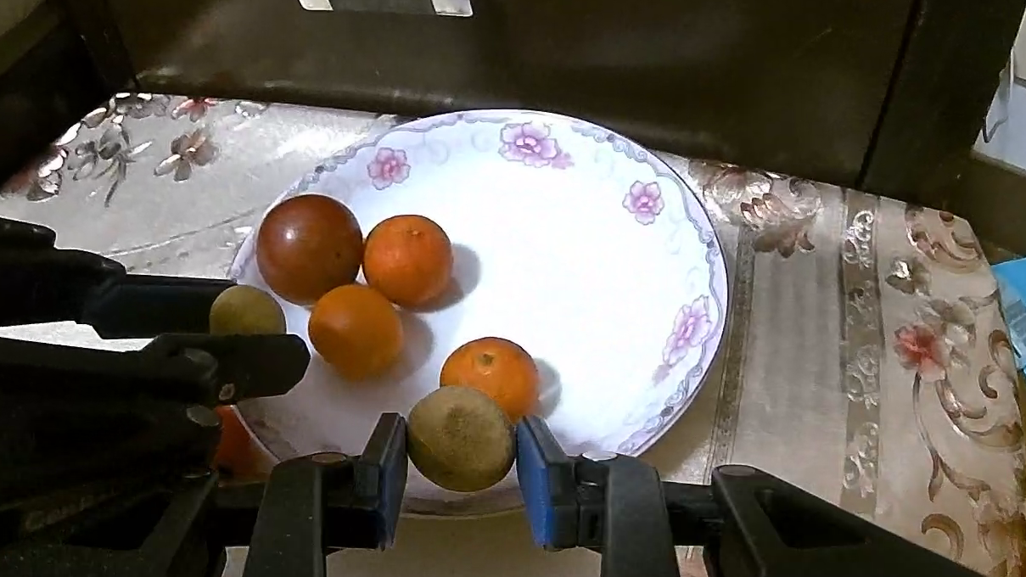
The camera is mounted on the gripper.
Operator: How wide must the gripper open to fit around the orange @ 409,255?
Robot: Approx. 3.2 centimeters.
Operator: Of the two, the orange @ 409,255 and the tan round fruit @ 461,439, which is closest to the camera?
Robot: The tan round fruit.
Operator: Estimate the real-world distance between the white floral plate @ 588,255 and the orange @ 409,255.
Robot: Approx. 7.0 centimeters.
